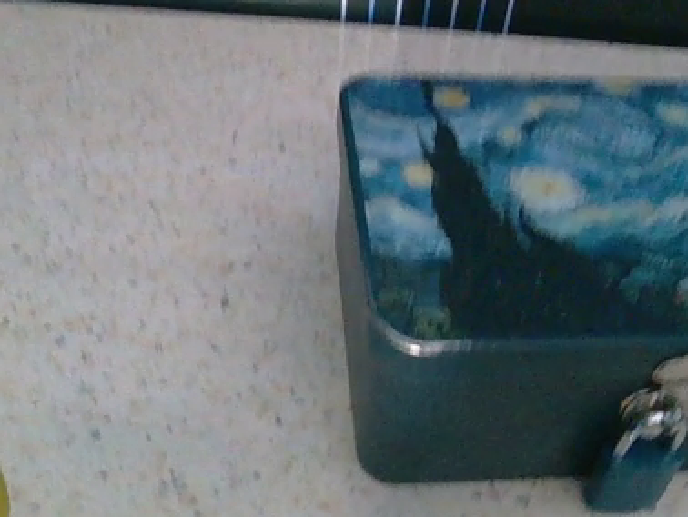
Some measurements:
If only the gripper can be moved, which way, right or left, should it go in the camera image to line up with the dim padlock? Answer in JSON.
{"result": "right"}
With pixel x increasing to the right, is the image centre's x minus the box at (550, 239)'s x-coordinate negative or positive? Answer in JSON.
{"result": "negative"}
